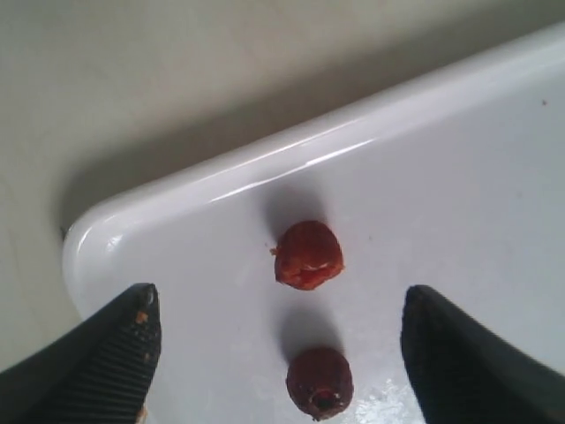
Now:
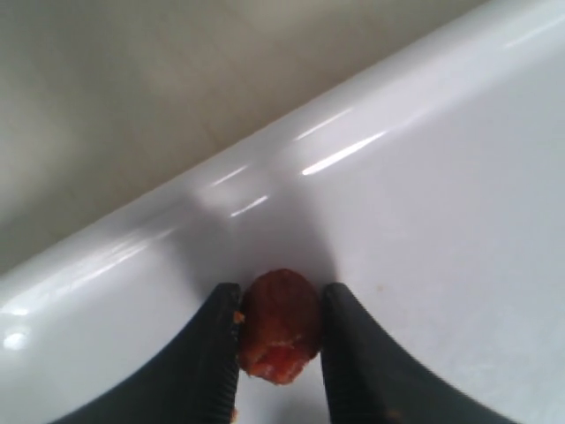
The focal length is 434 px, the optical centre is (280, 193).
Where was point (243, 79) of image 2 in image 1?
[298, 88]
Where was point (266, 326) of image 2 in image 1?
[299, 254]
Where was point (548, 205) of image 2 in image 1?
[483, 196]
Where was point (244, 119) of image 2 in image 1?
[295, 116]
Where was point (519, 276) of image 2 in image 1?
[458, 240]
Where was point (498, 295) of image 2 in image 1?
[443, 250]
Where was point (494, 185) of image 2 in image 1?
[451, 180]
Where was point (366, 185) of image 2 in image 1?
[370, 171]
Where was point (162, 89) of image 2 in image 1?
[242, 88]
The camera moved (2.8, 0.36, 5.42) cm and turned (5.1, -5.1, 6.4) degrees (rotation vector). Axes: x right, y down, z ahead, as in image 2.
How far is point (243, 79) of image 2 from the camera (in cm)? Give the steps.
Match in image 1: (298, 88)
Lens distortion: small
Without the rotation = (298, 88) rotated by (-5.1, 5.1, -6.4) degrees = (327, 124)
Disparity in x = 327 - 243 = 84 px
Pixels from centre = 327 - 280 = 47 px
Depth = (focal length × move right - pixels from centre × move ahead) / disparity = (434 × 2.8 - 47 × 5.42) / 84 = (1215.2 - 254.74) / 84 = 960.46 / 84 = 11.4 cm
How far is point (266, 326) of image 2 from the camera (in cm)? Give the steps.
Match in image 1: (299, 254)
Lens distortion: small
Without the rotation = (299, 254) rotated by (-5.1, 5.1, -6.4) degrees = (348, 290)
Disparity in x = 348 - 266 = 82 px
Pixels from centre = 348 - 280 = 68 px
Depth = (focal length × move right - pixels from centre × move ahead) / disparity = (434 × 2.8 - 68 × 5.42) / 82 = (1215.2 - 368.56) / 82 = 846.64 / 82 = 10.3 cm
